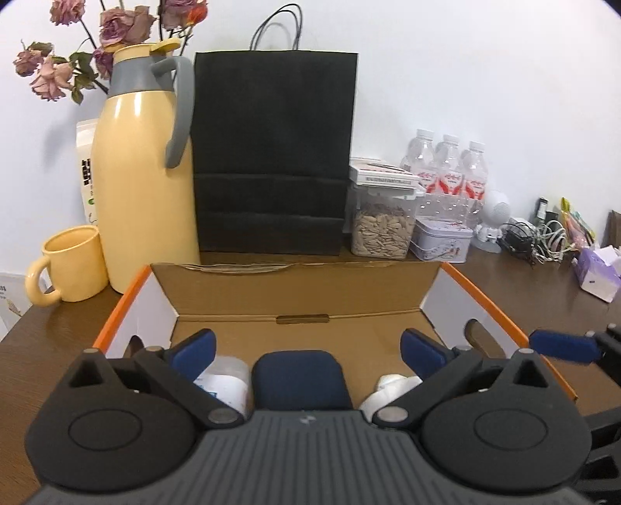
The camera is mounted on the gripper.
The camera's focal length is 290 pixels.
<question>Length of the straight line joining point (309, 24) and point (523, 255)?
A) 0.668 m B) 1.090 m</question>
<answer>A</answer>
<question>Say the depth of point (299, 203).
A) 0.859 m B) 0.444 m</question>
<answer>B</answer>
<question>Work out how far point (523, 255) is from the camera's viewpoint.
A) 0.977 m B) 0.299 m C) 0.166 m D) 0.541 m</question>
<answer>D</answer>
<question>From where the camera is, is point (294, 343) the more distant one compared to point (309, 24)?
A) No B) Yes</question>
<answer>A</answer>
<question>What's the distance from my viewpoint to point (324, 216)?
A) 0.454 m B) 0.177 m C) 0.284 m</question>
<answer>A</answer>
<question>Estimate the camera's range to point (80, 127).
A) 0.064 m B) 0.029 m C) 0.309 m D) 0.141 m</question>
<answer>C</answer>
